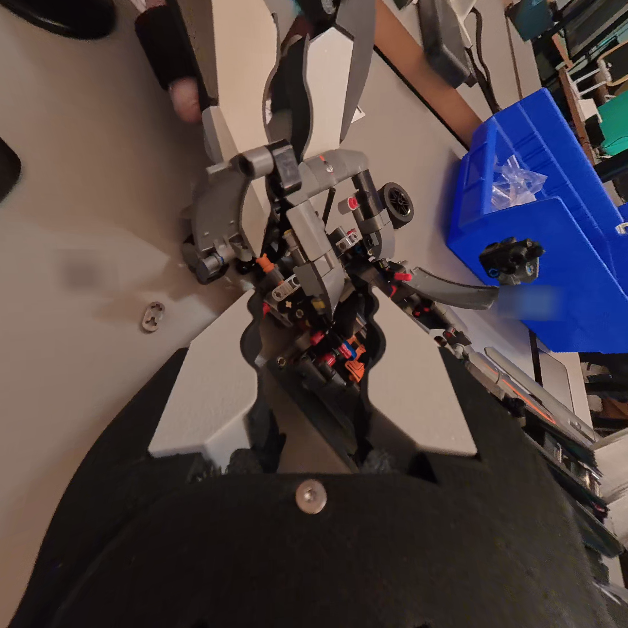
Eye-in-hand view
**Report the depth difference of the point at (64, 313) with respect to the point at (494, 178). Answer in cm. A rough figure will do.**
-25

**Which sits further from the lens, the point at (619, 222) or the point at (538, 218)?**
point at (619, 222)

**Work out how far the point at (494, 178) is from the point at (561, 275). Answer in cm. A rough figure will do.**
17

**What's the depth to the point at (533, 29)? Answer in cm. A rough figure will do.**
75

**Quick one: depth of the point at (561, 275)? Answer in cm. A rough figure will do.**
28

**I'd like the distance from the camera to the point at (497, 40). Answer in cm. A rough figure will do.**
58

